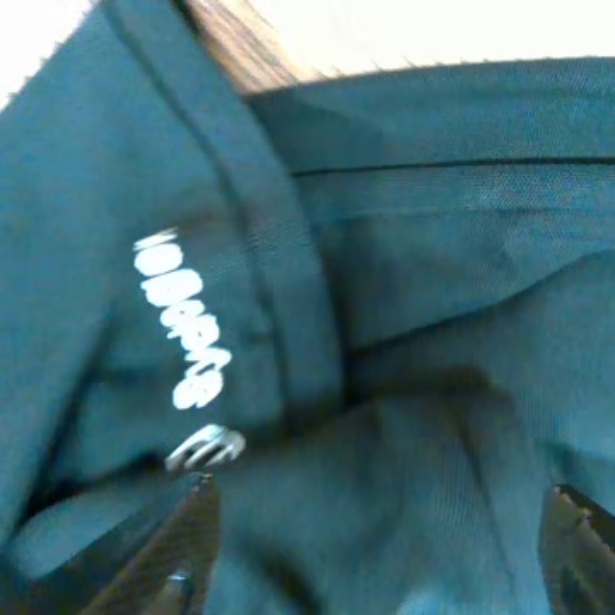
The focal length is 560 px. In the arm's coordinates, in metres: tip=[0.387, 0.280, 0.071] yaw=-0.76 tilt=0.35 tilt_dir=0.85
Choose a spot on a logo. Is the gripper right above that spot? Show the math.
Logo: pixel (187, 344)
Spot straight below the gripper: (383, 419)
Error right in the image ≈ -0.053 m
Error up in the image ≈ 0.018 m
Image right, in the arm's axes = (cos(yaw), sin(yaw)) = (cos(-0.76), sin(-0.76)) = (0.725, -0.689)
Image up, in the arm's axes = (-sin(yaw), cos(yaw)) = (0.689, 0.725)
Move = error right × image right + error up × image up = -0.053 × (0.725, -0.689) + 0.018 × (0.689, 0.725) = (-0.026, 0.050) m
New position = tip + move = (0.387, 0.280) + (-0.026, 0.050) = (0.361, 0.330) m
Distance to move = √((-0.026)² + 0.050²) = 0.056 m
Lined up (within 0.02 m)? 0.056 ≥ 0.02, so no
